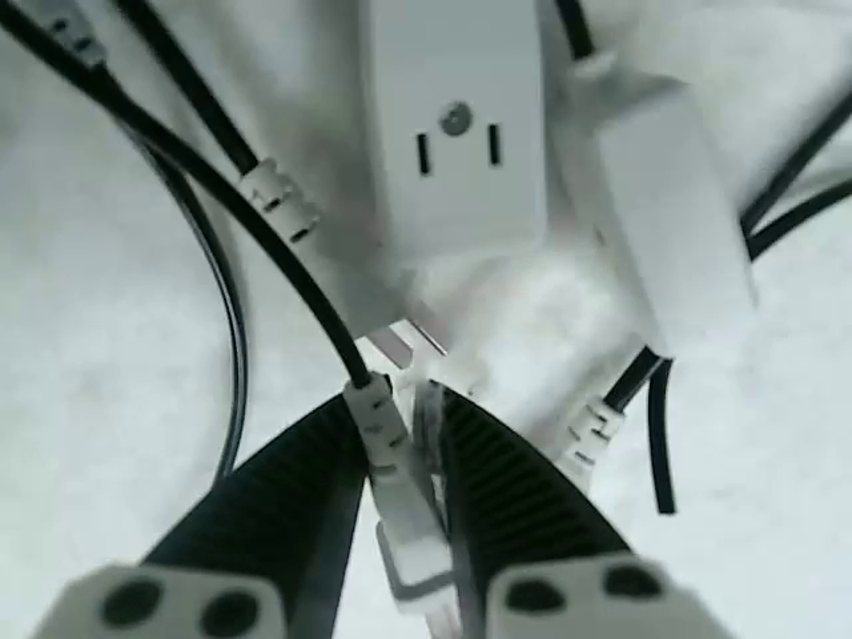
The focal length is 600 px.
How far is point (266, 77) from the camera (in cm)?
11.3
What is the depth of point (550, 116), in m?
0.11
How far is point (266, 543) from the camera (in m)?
0.09
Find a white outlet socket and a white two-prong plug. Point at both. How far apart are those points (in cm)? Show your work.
White outlet socket: at (459, 133), depth ≈ 10.2 cm
White two-prong plug: at (400, 499), depth ≈ 11.8 cm
Difference across the image ≈ 6.8 cm
Depth difference = 11.8 - 10.2 = 1.6 cm
Distance = √(difference across the image² + depth difference²) = √(6.8² + 1.6²) = 7.0 cm
